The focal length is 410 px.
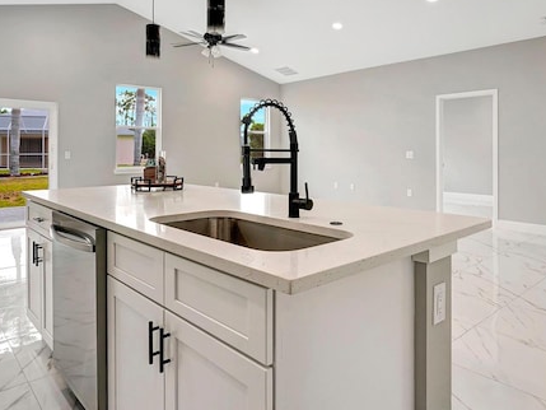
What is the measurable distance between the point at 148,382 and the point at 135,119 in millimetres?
6454

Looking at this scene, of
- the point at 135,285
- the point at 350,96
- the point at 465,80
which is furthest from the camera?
the point at 350,96

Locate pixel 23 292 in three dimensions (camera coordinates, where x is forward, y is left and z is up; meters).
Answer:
(3.35, 2.08, -0.73)

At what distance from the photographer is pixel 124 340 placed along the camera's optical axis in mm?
1418

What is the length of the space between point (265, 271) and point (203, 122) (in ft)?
23.8

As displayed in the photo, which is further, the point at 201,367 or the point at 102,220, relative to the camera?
the point at 102,220

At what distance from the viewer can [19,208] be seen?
6428 millimetres

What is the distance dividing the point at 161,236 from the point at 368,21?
557cm

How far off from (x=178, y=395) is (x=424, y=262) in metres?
0.82

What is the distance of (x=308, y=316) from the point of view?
953mm

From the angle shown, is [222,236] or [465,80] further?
[465,80]

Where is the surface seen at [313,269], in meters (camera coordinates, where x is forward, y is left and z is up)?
(0.88, -0.09, -0.14)

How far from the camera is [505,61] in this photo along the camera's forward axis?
588 centimetres

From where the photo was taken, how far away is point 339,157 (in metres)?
8.16

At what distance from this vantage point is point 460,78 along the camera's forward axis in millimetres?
6385

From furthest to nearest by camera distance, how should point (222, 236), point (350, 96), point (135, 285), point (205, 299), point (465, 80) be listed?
point (350, 96) → point (465, 80) → point (222, 236) → point (135, 285) → point (205, 299)

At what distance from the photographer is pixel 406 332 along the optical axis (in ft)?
4.23

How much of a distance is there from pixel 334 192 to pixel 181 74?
3.75 m

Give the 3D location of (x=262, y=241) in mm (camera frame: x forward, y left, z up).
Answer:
(1703, 45, -150)

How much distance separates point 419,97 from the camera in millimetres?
6881

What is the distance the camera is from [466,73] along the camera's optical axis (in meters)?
6.30

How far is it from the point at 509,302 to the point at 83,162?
5.98 metres

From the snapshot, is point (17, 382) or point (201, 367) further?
point (17, 382)
